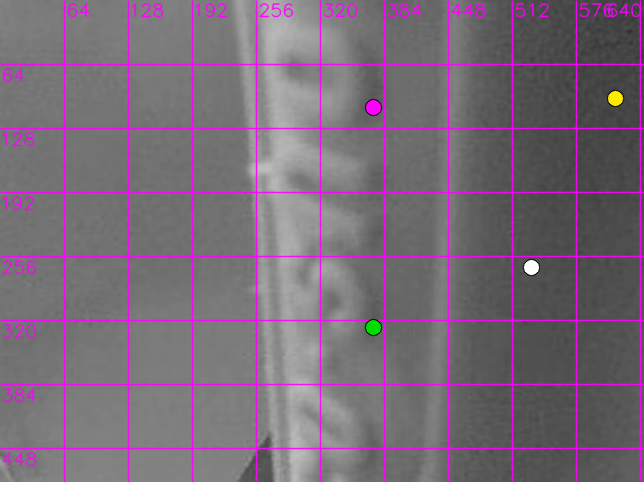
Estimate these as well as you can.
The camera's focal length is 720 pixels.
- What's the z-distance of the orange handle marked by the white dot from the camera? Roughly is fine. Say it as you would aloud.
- five centimetres
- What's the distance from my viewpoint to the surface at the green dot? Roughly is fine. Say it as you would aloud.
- five centimetres
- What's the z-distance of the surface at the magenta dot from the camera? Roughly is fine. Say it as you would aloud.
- five centimetres
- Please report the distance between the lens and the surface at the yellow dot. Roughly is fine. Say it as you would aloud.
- four centimetres
